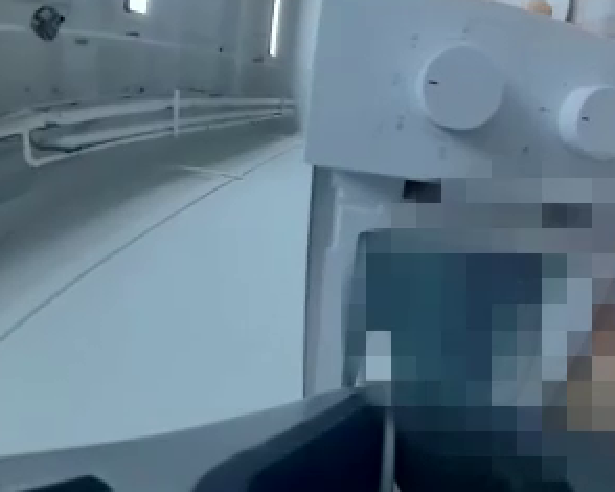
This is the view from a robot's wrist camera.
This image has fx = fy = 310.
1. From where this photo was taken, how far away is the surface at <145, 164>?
Approx. 2835 millimeters
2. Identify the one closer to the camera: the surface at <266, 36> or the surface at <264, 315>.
The surface at <264, 315>
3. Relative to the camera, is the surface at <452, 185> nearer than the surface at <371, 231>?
Yep
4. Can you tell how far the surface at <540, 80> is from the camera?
Approx. 108 millimeters
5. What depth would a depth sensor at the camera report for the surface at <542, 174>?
Approx. 127 millimeters
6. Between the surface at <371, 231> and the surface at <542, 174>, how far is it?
Approx. 106 millimeters
